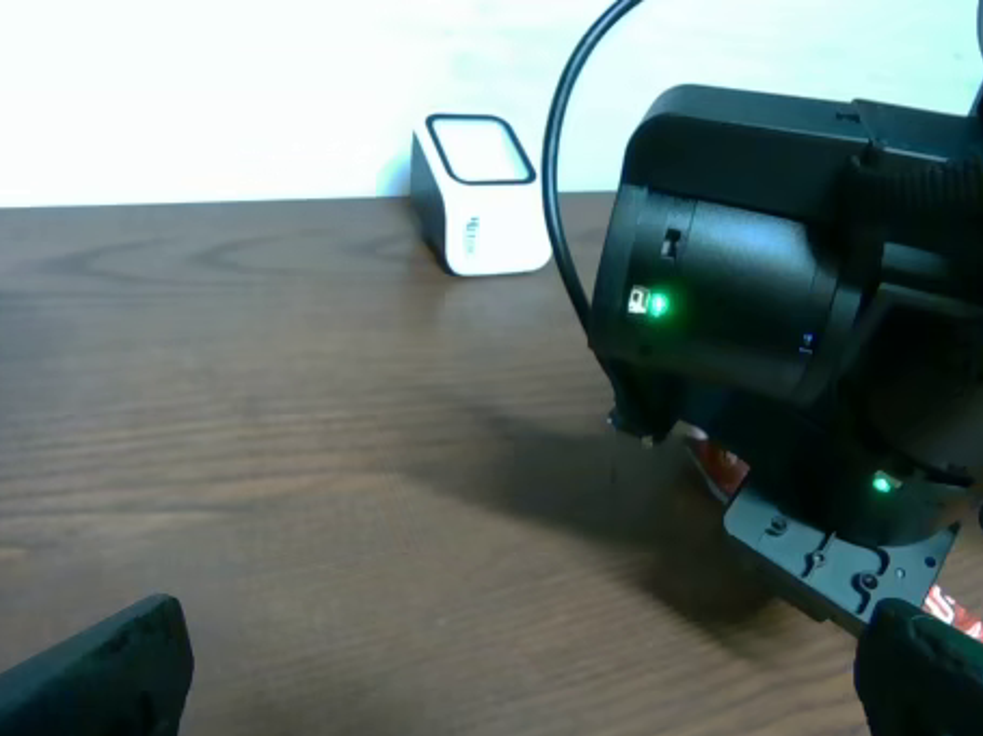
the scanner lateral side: left
